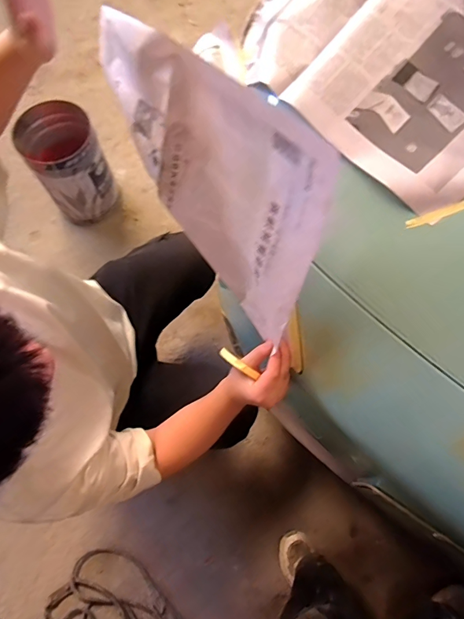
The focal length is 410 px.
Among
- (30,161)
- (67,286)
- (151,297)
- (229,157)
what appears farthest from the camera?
(30,161)

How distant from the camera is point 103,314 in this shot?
89.5cm

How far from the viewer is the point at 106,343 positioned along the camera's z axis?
0.847m

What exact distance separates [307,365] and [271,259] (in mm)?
180

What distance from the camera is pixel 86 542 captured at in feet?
3.989

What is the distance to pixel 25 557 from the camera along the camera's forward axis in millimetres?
1260

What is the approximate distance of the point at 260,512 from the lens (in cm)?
124.7

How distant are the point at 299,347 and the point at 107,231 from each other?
1307 mm

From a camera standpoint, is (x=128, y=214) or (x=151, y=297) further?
(x=128, y=214)

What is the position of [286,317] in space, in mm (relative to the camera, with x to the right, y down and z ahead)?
(72, 14, 543)

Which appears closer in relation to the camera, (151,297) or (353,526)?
(151,297)

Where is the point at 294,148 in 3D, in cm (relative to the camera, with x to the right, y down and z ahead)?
(6.0, -15.2, 40.6)

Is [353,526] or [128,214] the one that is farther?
[128,214]

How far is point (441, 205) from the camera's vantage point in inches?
19.81

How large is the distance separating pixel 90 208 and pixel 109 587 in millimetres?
1321

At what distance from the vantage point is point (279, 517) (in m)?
1.246

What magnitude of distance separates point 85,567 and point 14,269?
1041mm

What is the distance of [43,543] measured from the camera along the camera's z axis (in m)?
1.290

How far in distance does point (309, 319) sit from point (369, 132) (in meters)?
0.251

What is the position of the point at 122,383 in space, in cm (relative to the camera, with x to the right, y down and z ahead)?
(-24.5, 17.0, 89.3)

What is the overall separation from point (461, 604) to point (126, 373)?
111.4 cm

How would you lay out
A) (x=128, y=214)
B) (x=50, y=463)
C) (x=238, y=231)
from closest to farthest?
(x=238, y=231) → (x=50, y=463) → (x=128, y=214)

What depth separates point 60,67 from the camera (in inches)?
78.56
